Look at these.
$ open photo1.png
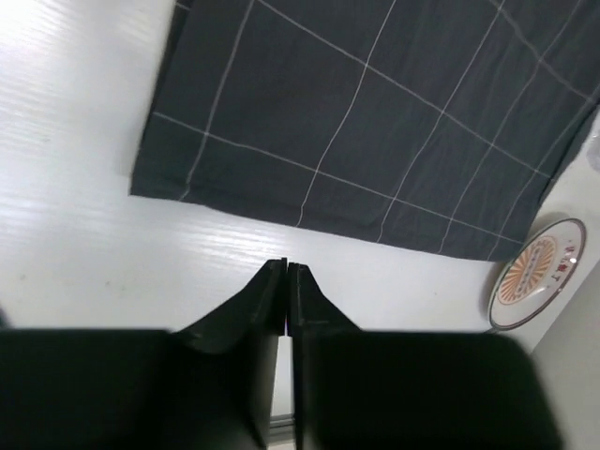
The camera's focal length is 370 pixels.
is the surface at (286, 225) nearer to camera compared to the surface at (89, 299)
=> no
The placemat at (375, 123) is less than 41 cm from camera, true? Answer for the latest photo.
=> yes
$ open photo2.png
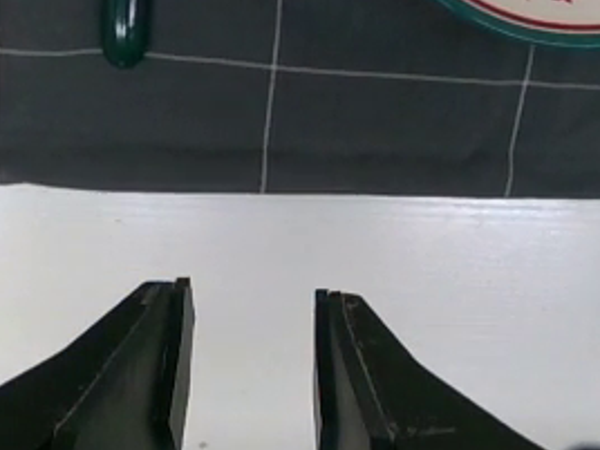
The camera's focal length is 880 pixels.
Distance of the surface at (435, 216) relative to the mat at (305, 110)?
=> Roughly 8 cm in a straight line.
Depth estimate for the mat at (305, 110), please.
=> Approximately 33 cm.
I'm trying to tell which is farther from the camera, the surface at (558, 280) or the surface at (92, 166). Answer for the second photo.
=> The surface at (558, 280) is further.
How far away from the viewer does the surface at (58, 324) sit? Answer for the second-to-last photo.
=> 27 cm from the camera.
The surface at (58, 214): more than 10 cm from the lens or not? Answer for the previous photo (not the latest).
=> yes
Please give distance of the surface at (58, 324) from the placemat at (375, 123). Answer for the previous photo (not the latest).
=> Roughly 29 cm in a straight line.
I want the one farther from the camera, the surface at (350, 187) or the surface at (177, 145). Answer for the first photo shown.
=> The surface at (350, 187) is deeper.
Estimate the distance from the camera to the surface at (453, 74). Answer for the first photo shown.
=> Somewhere near 31 cm.
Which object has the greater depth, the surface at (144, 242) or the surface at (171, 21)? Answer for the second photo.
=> The surface at (144, 242) lies farther out.
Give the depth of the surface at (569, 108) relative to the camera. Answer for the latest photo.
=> It's about 34 cm away.
